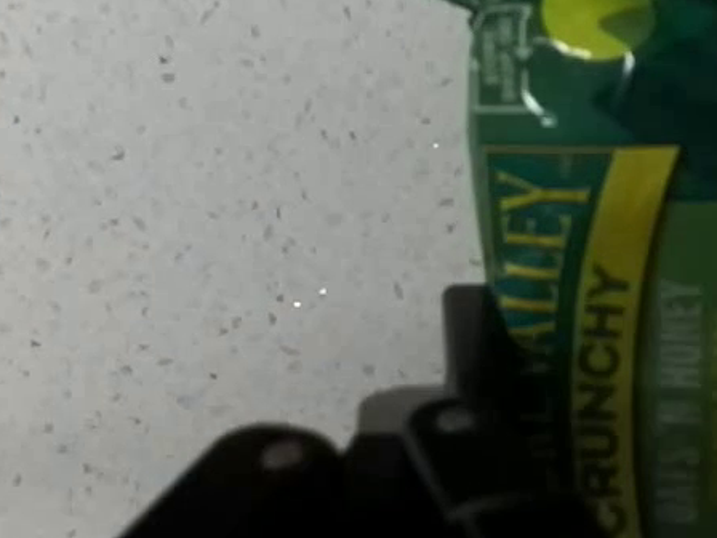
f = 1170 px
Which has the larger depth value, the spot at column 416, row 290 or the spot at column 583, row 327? the spot at column 416, row 290
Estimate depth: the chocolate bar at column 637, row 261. approx. 136 millimeters
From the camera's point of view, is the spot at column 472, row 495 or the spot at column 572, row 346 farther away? the spot at column 572, row 346
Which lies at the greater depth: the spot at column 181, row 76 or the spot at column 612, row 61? the spot at column 181, row 76
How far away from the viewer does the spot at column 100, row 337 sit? approx. 306 millimeters
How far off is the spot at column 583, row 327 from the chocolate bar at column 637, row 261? approx. 10 millimeters
